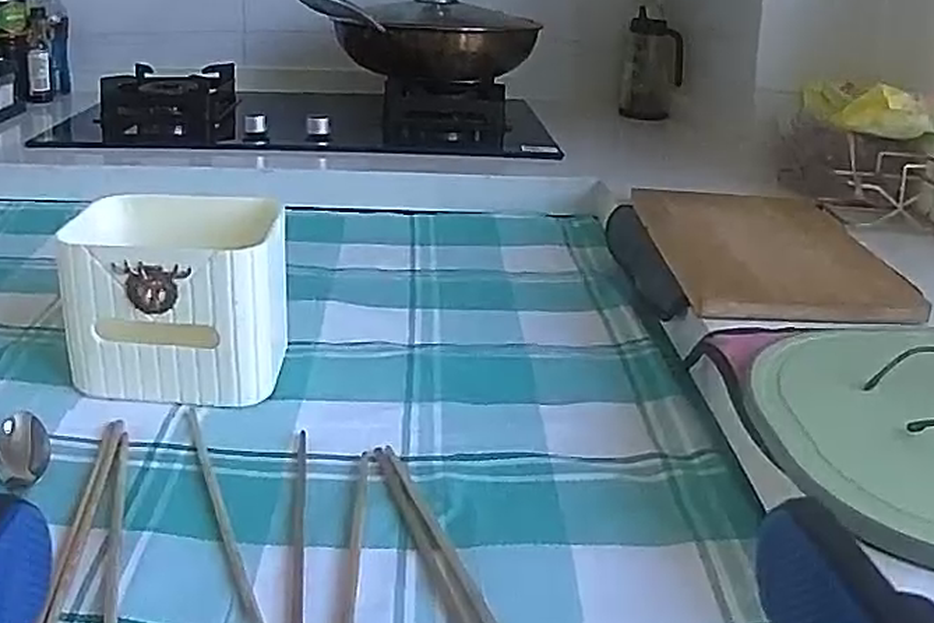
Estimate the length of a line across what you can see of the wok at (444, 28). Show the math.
Real size: about 30.2 cm
Endpoints: (336, 33), (541, 24)
Size in the image = sqrt((541 - 336)^2 + (33 - 24)^2) = 205 px
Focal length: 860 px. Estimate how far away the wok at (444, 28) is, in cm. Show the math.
Depth = focal length * real size / size in the image = 860 * 30.2 / 205 = 126.7 cm
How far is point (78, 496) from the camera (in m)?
0.506
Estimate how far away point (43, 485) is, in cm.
51.1
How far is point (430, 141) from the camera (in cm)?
120.2
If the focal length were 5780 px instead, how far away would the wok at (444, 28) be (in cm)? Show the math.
Depth = focal length * real size / size in the image = 5780 * 30.2 / 205 = 851.5 cm
